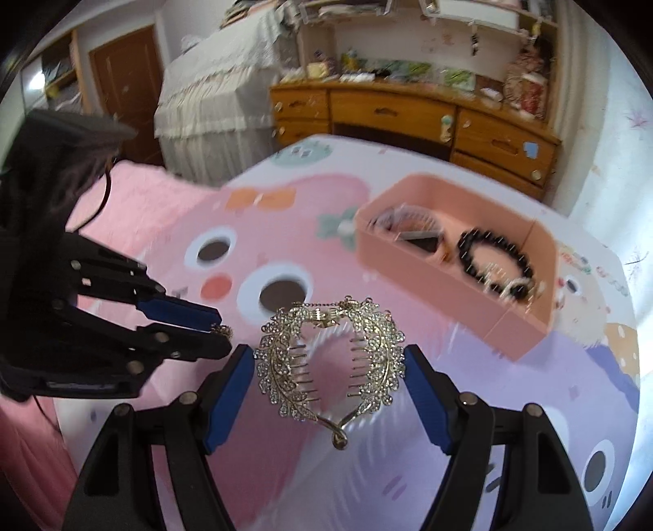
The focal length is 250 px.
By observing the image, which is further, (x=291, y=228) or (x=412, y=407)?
(x=291, y=228)

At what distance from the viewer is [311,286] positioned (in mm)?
218

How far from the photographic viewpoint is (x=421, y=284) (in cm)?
18.4

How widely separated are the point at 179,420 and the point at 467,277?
0.227 meters

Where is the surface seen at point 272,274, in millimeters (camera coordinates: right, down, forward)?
(-52, -6, 230)

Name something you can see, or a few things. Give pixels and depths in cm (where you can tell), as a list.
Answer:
- counter (571, 409)
- pink blanket (135, 196): 71.4 cm
- heart-shaped rhinestone hair comb (331, 368): 16.9 cm
- brown door (123, 74)
- pale frilled cover (212, 102): 100.8 cm
- black bead bracelet (494, 262)

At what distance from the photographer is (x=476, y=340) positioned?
16.8cm

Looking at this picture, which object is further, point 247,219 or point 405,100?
point 405,100

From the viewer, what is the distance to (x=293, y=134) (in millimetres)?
1032

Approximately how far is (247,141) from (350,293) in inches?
48.10

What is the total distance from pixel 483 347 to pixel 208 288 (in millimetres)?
252

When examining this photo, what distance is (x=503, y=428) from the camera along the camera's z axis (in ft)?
0.186

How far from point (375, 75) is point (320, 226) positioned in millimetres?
1116

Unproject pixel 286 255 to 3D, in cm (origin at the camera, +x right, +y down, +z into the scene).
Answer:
(-4.1, -2.6, 24.4)

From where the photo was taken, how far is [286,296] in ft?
0.698

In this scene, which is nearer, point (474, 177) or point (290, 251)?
point (290, 251)

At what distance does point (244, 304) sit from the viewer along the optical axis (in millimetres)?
211

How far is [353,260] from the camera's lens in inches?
9.14
